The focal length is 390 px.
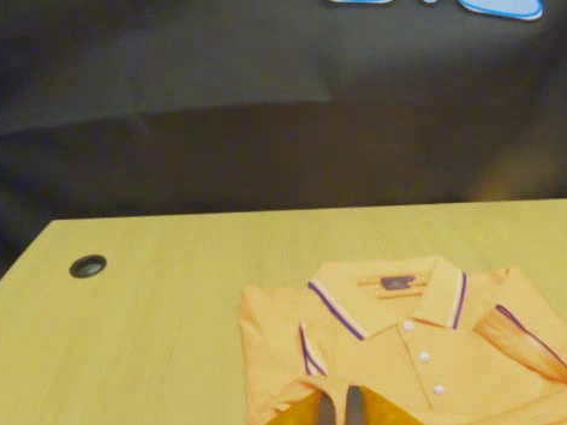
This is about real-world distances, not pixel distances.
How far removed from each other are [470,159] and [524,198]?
0.155 m

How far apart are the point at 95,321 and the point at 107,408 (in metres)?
0.133

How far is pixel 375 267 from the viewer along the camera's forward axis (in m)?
0.436

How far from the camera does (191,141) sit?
0.595 metres

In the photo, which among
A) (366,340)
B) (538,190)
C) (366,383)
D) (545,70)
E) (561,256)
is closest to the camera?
(366,383)

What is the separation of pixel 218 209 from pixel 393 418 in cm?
55.9

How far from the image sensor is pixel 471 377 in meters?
0.279

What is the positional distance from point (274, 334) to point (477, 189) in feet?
1.550

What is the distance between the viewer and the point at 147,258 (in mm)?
497

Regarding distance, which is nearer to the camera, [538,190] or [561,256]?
[561,256]

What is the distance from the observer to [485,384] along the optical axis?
0.268 m

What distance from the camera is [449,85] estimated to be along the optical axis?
0.532 meters

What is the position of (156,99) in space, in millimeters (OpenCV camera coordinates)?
(-208, -205, 570)

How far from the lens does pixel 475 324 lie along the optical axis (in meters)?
0.336

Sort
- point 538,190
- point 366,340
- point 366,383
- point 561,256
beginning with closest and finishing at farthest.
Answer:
point 366,383, point 366,340, point 561,256, point 538,190

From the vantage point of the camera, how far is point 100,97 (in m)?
0.569

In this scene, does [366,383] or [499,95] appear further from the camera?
[499,95]

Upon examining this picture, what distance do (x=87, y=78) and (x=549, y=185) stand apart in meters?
0.865

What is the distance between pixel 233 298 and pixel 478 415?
28.4 centimetres

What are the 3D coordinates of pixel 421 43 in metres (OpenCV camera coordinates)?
(0.199, -0.293, 0.502)

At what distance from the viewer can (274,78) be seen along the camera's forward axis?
0.553 m

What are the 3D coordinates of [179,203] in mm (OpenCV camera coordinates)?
(-180, -18, 644)

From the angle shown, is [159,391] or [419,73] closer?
[159,391]
